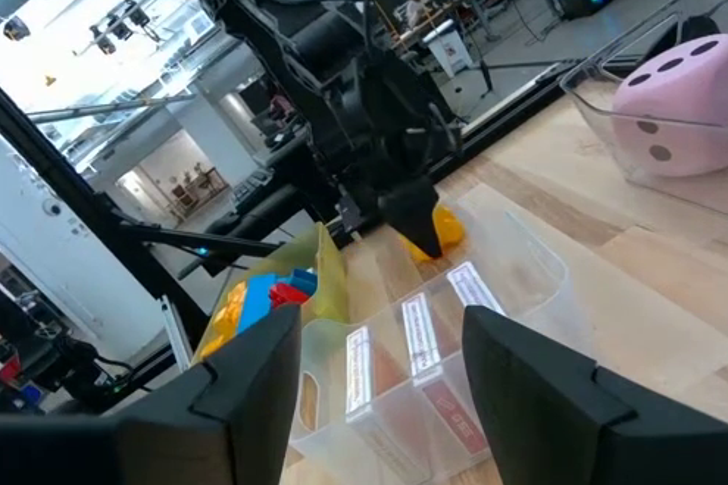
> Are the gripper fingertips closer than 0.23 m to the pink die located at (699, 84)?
no
